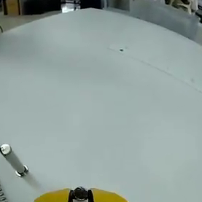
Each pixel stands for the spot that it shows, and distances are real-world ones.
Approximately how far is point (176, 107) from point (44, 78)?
0.27 meters

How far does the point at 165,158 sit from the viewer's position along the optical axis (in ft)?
0.65

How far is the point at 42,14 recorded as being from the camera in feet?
12.20

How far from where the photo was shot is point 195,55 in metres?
0.59

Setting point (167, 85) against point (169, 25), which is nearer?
point (167, 85)

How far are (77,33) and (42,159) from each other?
18.53 inches

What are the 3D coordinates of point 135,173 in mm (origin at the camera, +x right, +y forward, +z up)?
(46, 177, -89)

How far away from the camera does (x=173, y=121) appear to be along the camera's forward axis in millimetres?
255

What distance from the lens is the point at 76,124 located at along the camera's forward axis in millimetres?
220

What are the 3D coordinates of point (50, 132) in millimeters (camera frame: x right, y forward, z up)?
(-70, 204, -44)

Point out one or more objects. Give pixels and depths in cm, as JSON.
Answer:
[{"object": "end pin", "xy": [79, 197], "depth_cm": 9.9}]

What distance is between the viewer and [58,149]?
187 mm

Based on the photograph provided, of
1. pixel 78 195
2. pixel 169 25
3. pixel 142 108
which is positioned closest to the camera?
pixel 78 195

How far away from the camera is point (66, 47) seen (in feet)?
1.36

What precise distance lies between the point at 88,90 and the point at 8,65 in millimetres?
223

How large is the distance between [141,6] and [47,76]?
922 mm

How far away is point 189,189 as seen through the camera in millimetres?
164
